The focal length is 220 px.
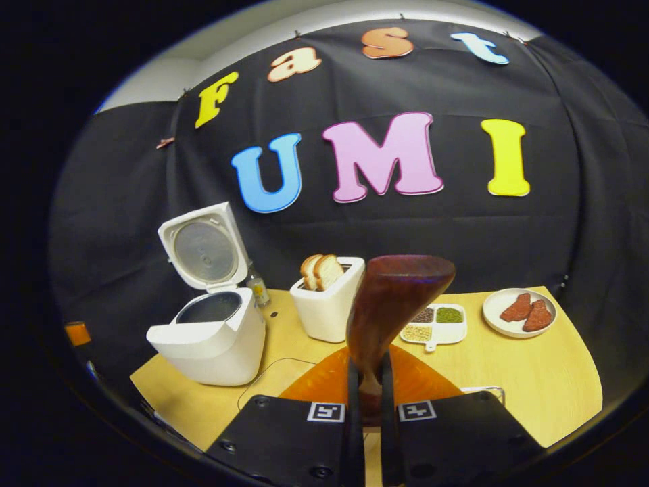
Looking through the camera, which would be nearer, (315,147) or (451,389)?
(451,389)

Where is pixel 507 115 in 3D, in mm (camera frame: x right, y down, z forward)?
(549, -491, 385)

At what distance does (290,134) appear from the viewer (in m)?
0.688

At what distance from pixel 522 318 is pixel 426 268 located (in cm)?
49.8

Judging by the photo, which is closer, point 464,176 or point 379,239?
point 464,176

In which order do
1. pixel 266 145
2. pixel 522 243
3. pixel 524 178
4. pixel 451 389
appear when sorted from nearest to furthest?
1. pixel 451 389
2. pixel 524 178
3. pixel 522 243
4. pixel 266 145

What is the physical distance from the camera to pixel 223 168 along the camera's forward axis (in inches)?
30.62

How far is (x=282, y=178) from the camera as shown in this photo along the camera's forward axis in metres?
0.746

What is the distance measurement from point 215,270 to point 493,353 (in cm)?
69.9

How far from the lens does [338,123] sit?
620 millimetres

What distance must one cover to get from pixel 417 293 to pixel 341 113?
29.15 inches

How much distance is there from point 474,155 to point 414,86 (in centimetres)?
33.0

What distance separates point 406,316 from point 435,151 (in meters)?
0.645

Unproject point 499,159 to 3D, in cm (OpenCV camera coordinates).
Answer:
(51.2, -30.3, 45.4)

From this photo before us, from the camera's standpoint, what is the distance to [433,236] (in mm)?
615

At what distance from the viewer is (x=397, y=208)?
63.7 cm

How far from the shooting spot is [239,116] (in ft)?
2.297

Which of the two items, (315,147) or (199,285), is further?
(315,147)

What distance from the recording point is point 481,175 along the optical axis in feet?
1.627

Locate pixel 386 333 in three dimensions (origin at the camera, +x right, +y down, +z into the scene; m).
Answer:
(0.025, 0.044, 0.082)

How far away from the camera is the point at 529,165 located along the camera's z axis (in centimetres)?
40.9

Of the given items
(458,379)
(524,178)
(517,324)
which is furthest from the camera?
(524,178)

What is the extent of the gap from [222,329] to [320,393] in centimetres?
32.9
